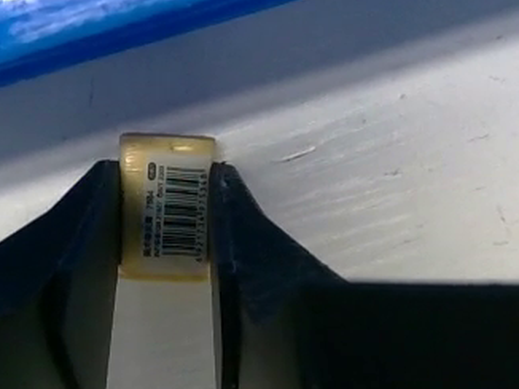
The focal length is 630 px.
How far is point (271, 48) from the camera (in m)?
0.151
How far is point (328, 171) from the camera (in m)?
0.152
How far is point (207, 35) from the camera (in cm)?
15.1
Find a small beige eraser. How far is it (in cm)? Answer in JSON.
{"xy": [163, 168], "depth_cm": 14.0}
